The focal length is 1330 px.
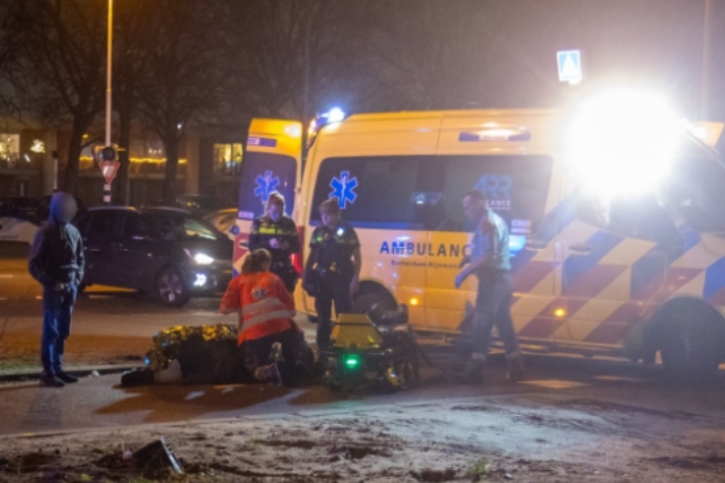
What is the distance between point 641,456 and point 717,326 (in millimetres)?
4933

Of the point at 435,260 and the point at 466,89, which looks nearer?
the point at 435,260

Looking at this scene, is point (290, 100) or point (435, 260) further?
point (290, 100)

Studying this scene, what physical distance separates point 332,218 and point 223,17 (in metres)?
29.0

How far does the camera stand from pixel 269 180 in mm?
20929

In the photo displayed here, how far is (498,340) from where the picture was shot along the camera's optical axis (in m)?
15.6

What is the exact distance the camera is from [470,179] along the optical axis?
15845mm

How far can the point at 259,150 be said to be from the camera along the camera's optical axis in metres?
21.0

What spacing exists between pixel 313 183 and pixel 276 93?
26.2m

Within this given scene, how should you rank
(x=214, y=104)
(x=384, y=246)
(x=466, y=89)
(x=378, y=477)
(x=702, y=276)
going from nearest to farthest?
1. (x=378, y=477)
2. (x=702, y=276)
3. (x=384, y=246)
4. (x=466, y=89)
5. (x=214, y=104)

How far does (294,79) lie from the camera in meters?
42.9

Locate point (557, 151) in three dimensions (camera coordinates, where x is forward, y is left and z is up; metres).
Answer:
(15.03, -2.16, 1.00)

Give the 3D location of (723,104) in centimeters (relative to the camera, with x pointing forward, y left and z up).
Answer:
(4215, -1113, 422)

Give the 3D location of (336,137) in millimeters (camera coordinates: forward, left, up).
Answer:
(17473, 338, 1362)

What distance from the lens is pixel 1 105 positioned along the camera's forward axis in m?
48.2

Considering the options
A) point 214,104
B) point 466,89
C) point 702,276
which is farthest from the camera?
point 214,104

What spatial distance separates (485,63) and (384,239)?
80.9 feet

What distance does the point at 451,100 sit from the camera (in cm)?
4058

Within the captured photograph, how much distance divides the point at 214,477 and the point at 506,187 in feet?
26.4

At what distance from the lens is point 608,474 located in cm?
844

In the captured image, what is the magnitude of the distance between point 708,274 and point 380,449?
5.79m

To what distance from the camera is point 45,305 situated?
1299cm

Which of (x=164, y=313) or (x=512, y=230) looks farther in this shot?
(x=164, y=313)
